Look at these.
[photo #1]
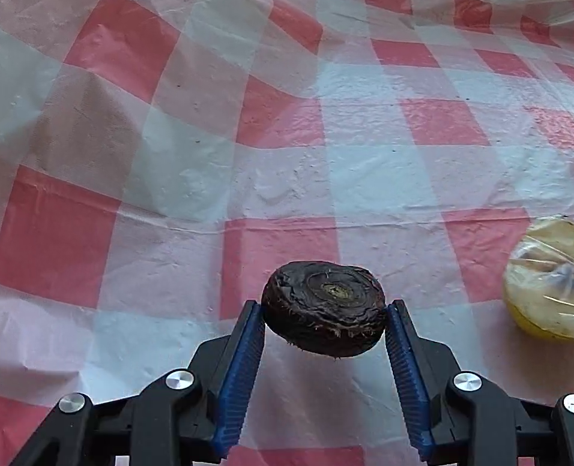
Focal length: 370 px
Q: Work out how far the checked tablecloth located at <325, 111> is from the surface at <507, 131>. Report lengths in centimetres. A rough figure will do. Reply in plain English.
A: Best guess: 13 centimeters.
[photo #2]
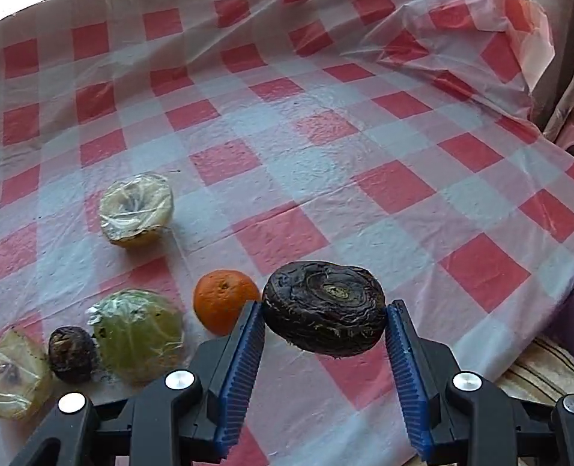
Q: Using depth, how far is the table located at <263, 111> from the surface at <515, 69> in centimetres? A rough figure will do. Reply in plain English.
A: Straight line: 31 centimeters.
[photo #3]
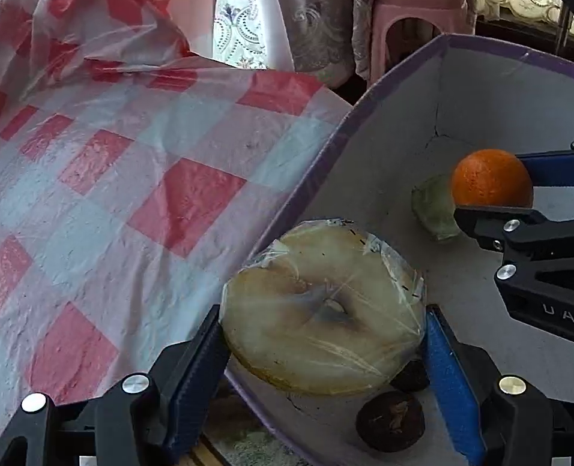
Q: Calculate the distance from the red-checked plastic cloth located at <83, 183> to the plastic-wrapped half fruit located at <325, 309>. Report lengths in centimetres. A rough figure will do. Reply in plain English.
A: Straight line: 21 centimeters.
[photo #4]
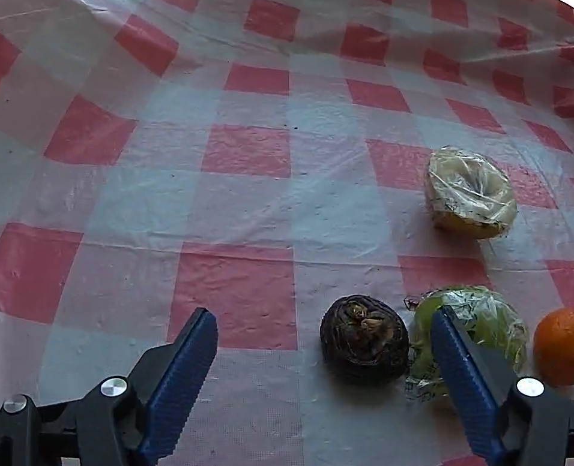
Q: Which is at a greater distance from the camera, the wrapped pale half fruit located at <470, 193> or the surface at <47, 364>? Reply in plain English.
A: I think the wrapped pale half fruit located at <470, 193>.
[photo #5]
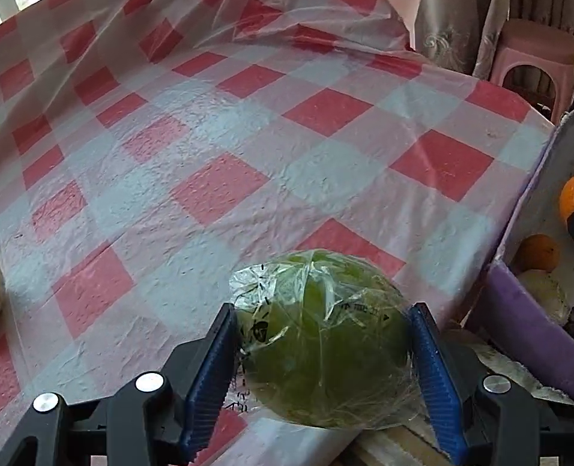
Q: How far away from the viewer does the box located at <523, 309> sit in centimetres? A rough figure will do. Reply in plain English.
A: 16 centimeters or so.
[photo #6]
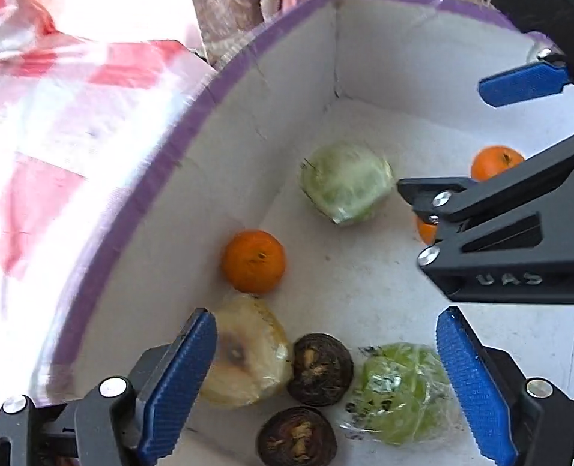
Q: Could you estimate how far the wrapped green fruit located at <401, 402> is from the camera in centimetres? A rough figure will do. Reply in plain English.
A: I'd say 16 centimeters.
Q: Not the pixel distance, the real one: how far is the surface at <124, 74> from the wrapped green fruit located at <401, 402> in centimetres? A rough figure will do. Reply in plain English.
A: About 22 centimeters.
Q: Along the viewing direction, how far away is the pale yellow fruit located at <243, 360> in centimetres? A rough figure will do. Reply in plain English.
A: About 18 centimeters from the camera.
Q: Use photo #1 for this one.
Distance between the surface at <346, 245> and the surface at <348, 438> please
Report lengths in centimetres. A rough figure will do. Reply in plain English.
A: Just about 9 centimeters.
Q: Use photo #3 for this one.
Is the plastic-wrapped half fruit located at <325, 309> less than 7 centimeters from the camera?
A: no
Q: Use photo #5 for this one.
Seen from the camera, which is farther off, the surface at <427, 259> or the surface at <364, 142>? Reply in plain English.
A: I think the surface at <364, 142>.
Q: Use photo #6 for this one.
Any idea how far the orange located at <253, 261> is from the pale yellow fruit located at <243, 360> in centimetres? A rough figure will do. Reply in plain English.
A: They're about 5 centimeters apart.
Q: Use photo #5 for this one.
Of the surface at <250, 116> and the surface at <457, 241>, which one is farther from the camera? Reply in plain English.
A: My answer is the surface at <250, 116>.
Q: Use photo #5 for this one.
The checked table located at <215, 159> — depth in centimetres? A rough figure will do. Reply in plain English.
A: It's about 28 centimeters away.
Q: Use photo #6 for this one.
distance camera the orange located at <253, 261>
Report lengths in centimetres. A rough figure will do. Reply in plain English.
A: That's 21 centimeters.
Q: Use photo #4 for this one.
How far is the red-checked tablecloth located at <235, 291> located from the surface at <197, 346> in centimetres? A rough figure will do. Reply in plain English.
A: That's roughly 7 centimeters.
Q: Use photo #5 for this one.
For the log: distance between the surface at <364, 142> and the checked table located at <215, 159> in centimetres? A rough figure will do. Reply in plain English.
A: Looks like 11 centimeters.
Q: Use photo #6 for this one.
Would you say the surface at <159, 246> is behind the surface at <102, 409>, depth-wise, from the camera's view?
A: yes
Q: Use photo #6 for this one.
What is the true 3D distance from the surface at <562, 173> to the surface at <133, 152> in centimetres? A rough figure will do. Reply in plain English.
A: Best guess: 16 centimeters.
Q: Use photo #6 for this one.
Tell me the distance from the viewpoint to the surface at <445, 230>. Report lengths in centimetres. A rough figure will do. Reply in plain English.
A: Approximately 12 centimeters.
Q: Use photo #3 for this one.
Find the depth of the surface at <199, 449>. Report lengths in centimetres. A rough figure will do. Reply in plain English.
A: Its depth is about 15 centimeters.
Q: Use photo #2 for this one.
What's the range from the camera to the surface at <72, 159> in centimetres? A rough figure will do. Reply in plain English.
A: It's 37 centimeters away.
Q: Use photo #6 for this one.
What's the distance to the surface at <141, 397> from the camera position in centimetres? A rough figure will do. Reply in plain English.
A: Close to 7 centimeters.
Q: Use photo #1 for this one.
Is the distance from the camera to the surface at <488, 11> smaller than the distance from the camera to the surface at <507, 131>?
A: no
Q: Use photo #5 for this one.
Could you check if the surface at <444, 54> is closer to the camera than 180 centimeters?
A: yes
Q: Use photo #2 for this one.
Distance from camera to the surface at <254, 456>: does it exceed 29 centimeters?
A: no
